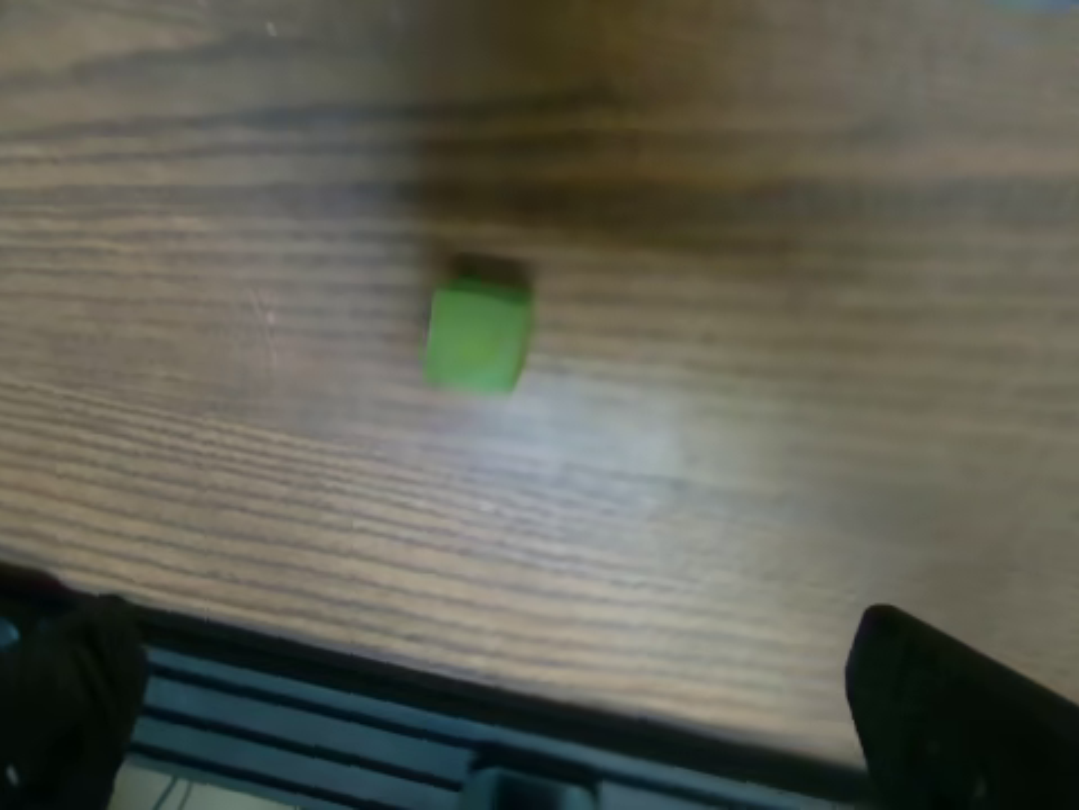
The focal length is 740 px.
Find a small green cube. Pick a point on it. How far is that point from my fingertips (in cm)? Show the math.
Where the fingertips would meet: pixel (493, 639), depth ≈ 9.9 cm
Small green cube: pixel (477, 338), depth ≈ 20.1 cm
Ahead = object depth - fingertip depth = 20.1 - 9.9 = 10.2 cm
Right of the fingertips ≈ -0.4 cm
Down from the fingertips ≈ -5.1 cm
Straight-line distance = √(ahead² + right² + down²) = √(10.2² + (-0.4)² + (-5.1)²) = 11.4 cm
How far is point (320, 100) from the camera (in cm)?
21.3
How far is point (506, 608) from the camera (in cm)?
26.0
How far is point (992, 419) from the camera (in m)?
0.212
